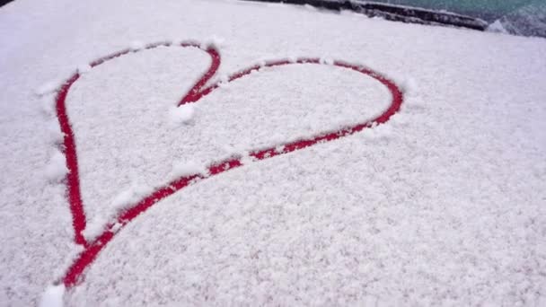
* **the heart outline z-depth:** 474 millimetres.
